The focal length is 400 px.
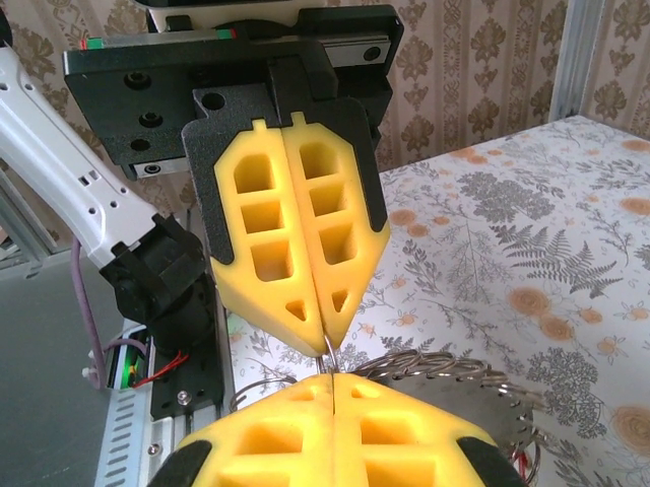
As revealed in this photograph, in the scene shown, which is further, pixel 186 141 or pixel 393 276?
pixel 393 276

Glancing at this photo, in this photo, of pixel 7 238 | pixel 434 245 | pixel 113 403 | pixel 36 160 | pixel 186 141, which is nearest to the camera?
pixel 186 141

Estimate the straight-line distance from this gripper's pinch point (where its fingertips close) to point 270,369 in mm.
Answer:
336

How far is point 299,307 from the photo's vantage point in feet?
0.35

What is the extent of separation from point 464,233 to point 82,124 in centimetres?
58.3

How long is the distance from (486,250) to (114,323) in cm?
48.7

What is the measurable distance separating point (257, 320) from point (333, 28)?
9.5 centimetres

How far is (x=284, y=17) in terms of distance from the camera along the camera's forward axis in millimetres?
124

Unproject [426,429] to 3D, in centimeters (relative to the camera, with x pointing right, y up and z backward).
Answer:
(1.7, -3.2, -6.7)

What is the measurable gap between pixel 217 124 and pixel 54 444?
17.00 inches

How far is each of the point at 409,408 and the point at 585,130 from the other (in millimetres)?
801

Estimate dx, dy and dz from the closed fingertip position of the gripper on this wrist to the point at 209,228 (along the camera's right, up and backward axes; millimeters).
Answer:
(-31, 39, -8)

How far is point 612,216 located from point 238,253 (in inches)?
22.14

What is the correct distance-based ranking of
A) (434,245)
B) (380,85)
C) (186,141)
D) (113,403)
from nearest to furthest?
(186,141)
(380,85)
(113,403)
(434,245)

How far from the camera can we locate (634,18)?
64.4cm

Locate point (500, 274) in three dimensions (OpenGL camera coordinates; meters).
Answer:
(0.201, -0.036, -0.461)

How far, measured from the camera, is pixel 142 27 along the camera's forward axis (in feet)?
1.81

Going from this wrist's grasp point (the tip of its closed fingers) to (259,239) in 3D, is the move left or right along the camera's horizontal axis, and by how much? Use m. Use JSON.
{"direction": "left", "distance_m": 0.019}

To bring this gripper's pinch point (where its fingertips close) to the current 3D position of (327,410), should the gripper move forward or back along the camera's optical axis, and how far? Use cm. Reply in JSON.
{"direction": "back", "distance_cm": 2.1}

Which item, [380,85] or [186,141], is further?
[380,85]

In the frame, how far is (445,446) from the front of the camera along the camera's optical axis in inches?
2.38

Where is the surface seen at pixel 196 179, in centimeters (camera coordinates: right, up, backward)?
(-3.4, 1.6, -10.1)

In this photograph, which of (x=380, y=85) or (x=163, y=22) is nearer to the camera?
(x=163, y=22)

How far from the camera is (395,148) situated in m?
0.77

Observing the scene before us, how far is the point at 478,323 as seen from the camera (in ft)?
1.35

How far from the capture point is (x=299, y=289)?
4.15 inches

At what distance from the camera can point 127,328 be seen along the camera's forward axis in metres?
0.50
